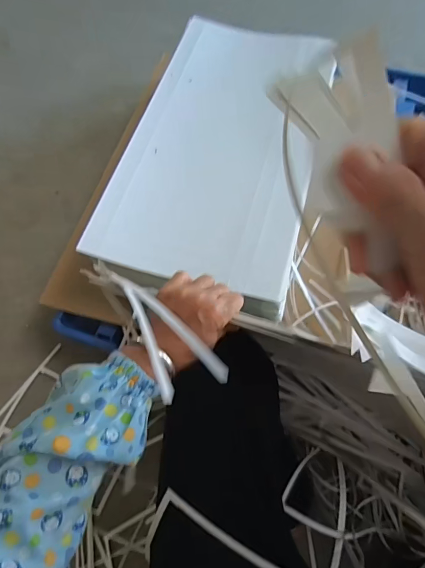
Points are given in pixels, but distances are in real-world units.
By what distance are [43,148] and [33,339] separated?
61.4cm

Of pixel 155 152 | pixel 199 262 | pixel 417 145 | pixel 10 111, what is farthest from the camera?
pixel 10 111

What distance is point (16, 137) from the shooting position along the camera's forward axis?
3.901ft

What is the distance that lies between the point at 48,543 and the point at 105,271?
252 millimetres

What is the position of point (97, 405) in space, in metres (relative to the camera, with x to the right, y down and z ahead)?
(-0.096, 0.101, 0.316)

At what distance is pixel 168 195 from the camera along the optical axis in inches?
27.95

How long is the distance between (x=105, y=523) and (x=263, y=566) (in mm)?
483

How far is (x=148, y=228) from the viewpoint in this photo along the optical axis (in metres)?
0.67

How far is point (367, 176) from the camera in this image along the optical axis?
0.558 ft

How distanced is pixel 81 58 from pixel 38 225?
2.222 ft

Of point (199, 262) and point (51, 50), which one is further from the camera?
point (51, 50)

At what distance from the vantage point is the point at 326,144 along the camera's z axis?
0.18 meters

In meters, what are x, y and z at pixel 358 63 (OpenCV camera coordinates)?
(0.064, -0.097, 0.166)

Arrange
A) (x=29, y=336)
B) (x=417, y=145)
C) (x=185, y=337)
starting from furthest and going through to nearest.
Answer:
(x=29, y=336)
(x=185, y=337)
(x=417, y=145)

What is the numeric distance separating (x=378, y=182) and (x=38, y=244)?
3.468 ft

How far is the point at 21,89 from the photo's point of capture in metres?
1.29

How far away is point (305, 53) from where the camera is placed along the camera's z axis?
0.86 metres

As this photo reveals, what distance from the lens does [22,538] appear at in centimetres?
27.4

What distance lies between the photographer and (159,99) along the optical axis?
0.80m

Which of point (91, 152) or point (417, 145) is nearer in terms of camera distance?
point (417, 145)

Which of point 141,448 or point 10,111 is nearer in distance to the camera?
point 141,448

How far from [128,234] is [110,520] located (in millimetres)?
564

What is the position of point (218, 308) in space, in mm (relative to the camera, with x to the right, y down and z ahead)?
(6, 24, 371)
